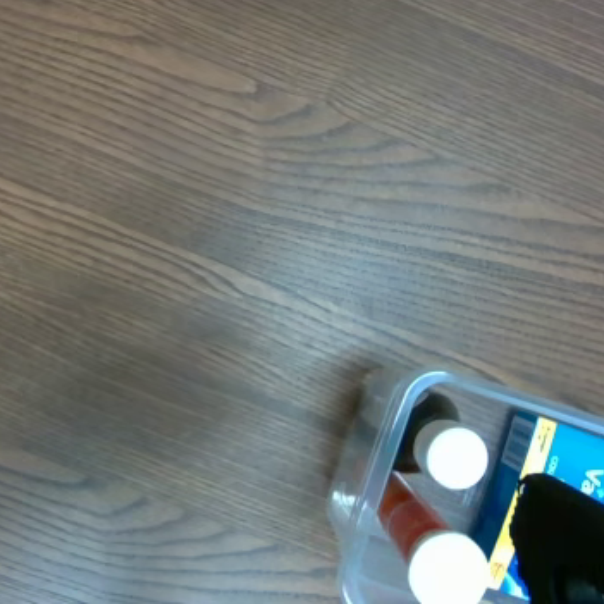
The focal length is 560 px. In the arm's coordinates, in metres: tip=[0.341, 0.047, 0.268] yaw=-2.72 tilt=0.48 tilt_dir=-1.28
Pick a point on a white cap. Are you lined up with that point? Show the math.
White cap: pixel (451, 449)
Spot straight below the gripper: (213, 353)
Gap right in the picture ≈ 0.109 m
Gap up in the picture ≈ -0.035 m
Picture right, in the arm's axes = (cos(yaw), sin(yaw)) = (cos(-2.72), sin(-2.72)) = (-0.912, -0.409)
Picture up, in the arm's axes = (-sin(yaw), cos(yaw)) = (0.409, -0.912)
Move = gap right · picture right + gap up · picture up = 0.109 · (-0.912, -0.409) + (-0.035) · (0.409, -0.912) = (-0.114, -0.013) m
New position = tip + move = (0.341, 0.047) + (-0.114, -0.013) = (0.227, 0.034) m
Length of the move = √((-0.114)² + (-0.013)²) = 0.115 m
Lined up (within 0.02 m)? 0.115 ≥ 0.02, so no
